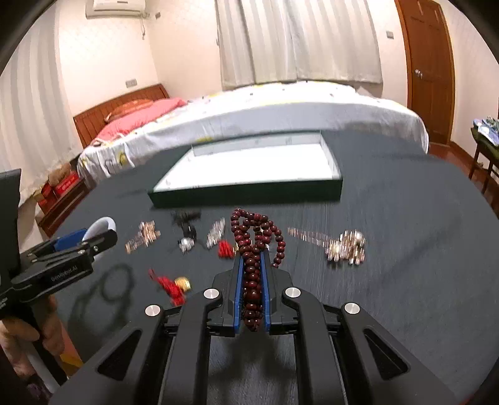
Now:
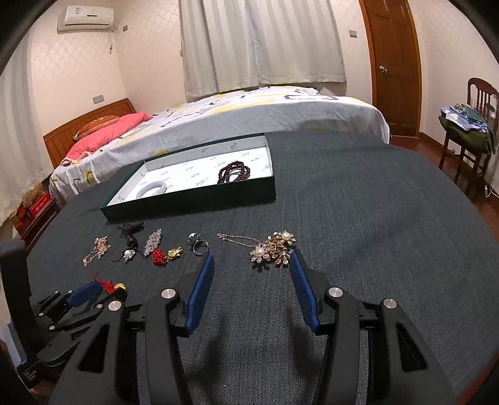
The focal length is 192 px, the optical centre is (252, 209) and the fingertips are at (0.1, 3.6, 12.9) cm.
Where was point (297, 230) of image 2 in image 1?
[363, 230]
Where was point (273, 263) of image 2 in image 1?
[346, 261]
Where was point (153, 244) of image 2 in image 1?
[217, 235]
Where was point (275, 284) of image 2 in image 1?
[349, 282]
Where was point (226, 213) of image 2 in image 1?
[293, 209]
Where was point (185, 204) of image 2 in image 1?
[246, 196]
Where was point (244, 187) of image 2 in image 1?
[313, 184]
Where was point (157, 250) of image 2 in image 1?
[223, 241]
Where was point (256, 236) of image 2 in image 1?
[327, 234]
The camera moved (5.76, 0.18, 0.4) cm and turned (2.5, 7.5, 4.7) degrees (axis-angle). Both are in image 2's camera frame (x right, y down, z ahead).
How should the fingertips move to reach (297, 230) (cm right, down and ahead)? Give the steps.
Match in image 1: (363, 230)
Lens distortion: too large to triangulate
Depth ≈ 21.3 cm
Right of the camera = (x − centre x) × depth ÷ focal length = (297 − 252) × 21.3 ÷ 192 = 5.0 cm
Down from the camera = (y − centre y) × depth ÷ focal length = (230 − 209) × 21.3 ÷ 192 = 2.3 cm
Offset = (right, down, depth) − fingertips = (5.0, 2.3, 21.3) − (0.1, 3.6, 12.9) = (4.9, -1.3, 8.4) cm
Between the fingers? no
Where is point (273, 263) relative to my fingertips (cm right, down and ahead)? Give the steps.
Match in image 1: (346, 261)
Lens distortion: too large to triangulate
Depth ≈ 18.4 cm
Right of the camera ≈ 2.1 cm
Down from the camera ≈ 5.4 cm
Offset = (right, down, depth) − fingertips = (2.1, 5.4, 18.4) − (0.1, 3.6, 12.9) = (2.0, 1.8, 5.5) cm
Between the fingers? no
